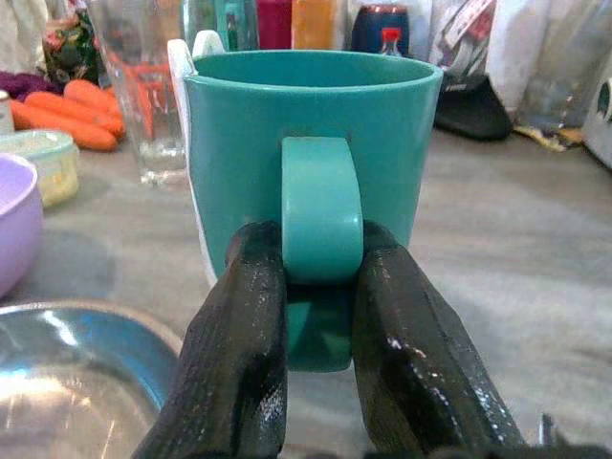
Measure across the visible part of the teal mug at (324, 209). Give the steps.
Real size ≈ 7.5 cm
Edge pixels: (192, 191), (413, 222)
Size in the image = √((413 - 192)² + (222 - 191)²) = 223 px
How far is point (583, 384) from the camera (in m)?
0.170
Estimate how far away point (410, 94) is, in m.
0.097
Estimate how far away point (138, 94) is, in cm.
30.6
